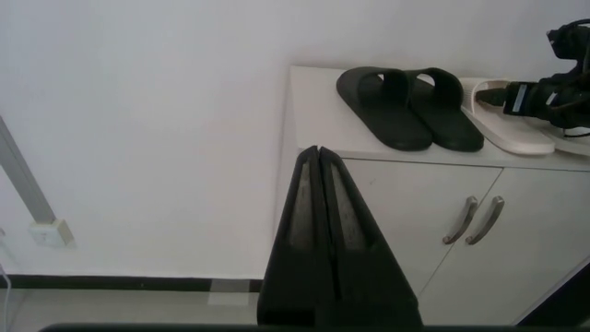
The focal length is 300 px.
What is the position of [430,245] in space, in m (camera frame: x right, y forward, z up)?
(0.193, 0.414, -0.105)

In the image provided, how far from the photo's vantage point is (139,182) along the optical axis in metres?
0.648

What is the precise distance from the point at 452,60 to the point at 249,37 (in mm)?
371

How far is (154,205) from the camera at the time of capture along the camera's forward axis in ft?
2.255

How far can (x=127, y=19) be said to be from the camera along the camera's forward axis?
1.541 ft

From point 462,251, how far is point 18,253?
1007 mm

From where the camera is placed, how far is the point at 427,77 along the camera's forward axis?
502mm

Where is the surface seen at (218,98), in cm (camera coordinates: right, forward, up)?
(-13.8, 55.0, 13.3)

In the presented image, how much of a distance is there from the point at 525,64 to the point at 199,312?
97.5 centimetres

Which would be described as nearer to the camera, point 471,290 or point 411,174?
point 411,174

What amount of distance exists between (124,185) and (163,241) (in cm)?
18.8

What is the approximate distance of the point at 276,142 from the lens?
0.608m

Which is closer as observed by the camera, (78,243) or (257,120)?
(257,120)

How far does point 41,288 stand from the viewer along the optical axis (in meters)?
0.831

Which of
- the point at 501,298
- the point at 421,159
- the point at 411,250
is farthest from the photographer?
the point at 501,298

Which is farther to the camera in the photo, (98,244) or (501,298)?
(98,244)

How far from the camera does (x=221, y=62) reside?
516 millimetres

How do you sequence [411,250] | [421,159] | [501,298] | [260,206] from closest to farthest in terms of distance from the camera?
[421,159] < [411,250] < [501,298] < [260,206]

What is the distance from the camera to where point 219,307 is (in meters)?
0.858

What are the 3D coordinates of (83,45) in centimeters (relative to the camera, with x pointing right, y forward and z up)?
(-34.4, 48.6, 20.5)

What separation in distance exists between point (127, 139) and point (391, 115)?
0.500m

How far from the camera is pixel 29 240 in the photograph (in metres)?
0.730

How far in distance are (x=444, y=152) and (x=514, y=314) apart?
454 mm
